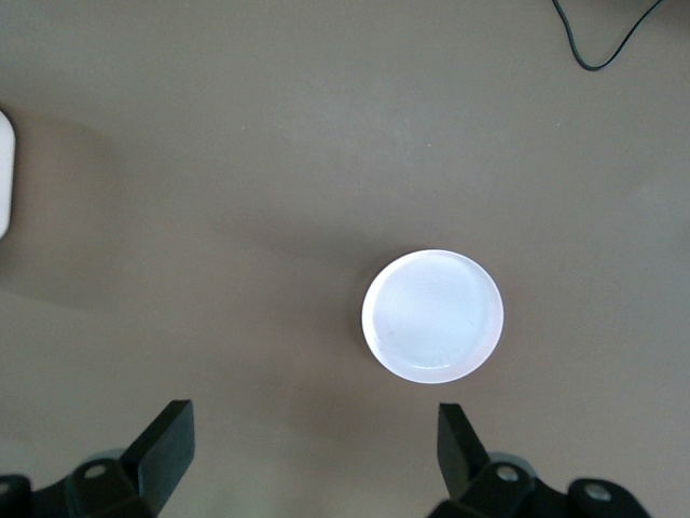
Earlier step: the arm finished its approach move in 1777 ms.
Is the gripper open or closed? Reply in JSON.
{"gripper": "open"}

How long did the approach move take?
The approach move took 1777 ms.

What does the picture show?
A round white dish sits on a plain grey-brown surface in front of two black gripper fingers, with a dark cable at the top right and part of a white object at the left edge.

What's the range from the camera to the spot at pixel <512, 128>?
about 20.5 inches

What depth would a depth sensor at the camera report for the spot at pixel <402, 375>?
about 22.5 inches

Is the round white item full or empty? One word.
Empty

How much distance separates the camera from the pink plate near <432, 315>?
about 22.2 inches

